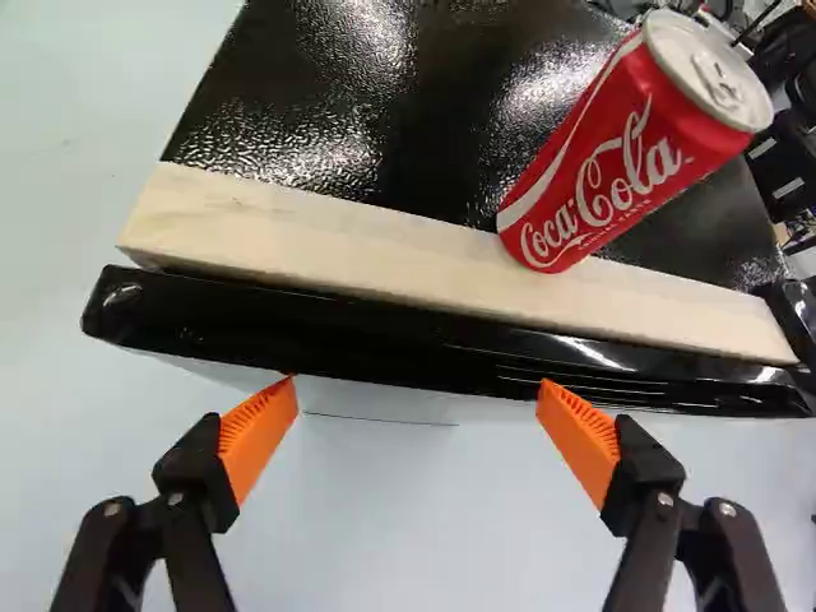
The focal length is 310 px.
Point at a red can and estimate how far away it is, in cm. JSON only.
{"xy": [676, 102], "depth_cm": 10.3}
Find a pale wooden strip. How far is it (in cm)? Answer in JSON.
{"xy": [199, 219], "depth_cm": 15.8}
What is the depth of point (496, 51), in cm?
26.7
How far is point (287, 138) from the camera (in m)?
0.187
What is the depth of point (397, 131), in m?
0.210
